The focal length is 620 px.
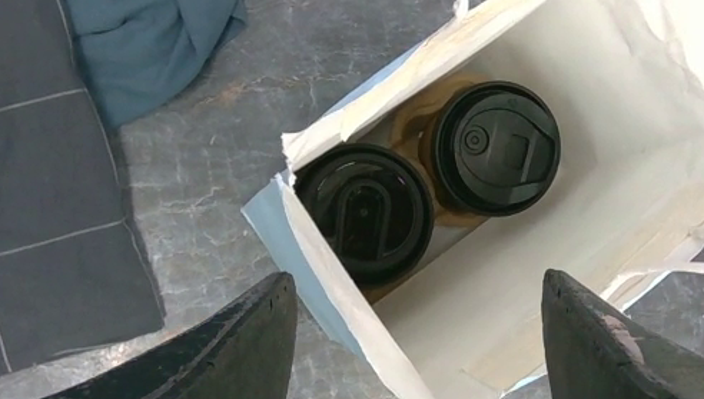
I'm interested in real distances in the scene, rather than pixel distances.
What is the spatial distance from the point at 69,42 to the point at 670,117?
1.208ft

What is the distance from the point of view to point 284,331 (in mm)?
137

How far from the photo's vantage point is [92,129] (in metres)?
0.419

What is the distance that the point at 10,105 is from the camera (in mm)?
409

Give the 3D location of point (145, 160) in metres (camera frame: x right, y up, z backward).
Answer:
(-0.145, 0.027, -0.459)

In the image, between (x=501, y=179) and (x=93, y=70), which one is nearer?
(x=501, y=179)

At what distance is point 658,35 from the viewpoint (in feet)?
1.001

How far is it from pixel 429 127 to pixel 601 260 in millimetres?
161

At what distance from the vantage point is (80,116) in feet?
1.366

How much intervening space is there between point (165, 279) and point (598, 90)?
1.050 ft

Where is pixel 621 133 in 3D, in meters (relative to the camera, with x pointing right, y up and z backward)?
(0.170, 0.041, -0.372)

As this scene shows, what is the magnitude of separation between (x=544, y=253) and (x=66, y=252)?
0.994ft

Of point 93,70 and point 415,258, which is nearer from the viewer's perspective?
point 415,258

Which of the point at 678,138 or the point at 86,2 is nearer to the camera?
the point at 678,138

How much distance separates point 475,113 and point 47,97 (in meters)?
0.268

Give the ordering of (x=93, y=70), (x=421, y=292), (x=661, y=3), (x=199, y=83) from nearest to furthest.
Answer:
(x=661, y=3) < (x=421, y=292) < (x=93, y=70) < (x=199, y=83)

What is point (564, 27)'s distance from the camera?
36.5 cm

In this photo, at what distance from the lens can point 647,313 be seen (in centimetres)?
52.5

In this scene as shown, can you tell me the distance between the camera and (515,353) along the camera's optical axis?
0.249m

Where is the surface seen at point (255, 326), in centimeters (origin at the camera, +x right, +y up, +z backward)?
(-1.7, -2.3, -11.4)

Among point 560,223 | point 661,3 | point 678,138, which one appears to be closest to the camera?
point 661,3

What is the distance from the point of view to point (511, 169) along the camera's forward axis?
1.268ft

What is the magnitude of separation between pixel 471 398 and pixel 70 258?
0.298 m
